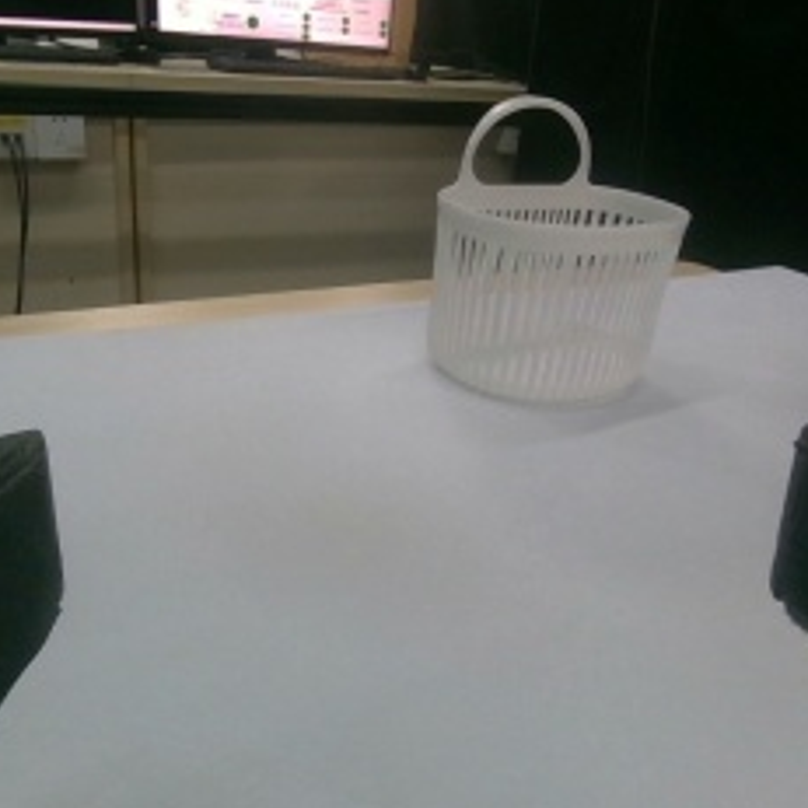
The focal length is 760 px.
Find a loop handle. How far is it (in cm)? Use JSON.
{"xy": [526, 103], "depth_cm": 40.3}
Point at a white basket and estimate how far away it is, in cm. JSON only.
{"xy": [557, 253], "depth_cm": 34.9}
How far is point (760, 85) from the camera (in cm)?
117.3
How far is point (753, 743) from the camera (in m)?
0.212
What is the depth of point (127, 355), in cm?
40.9
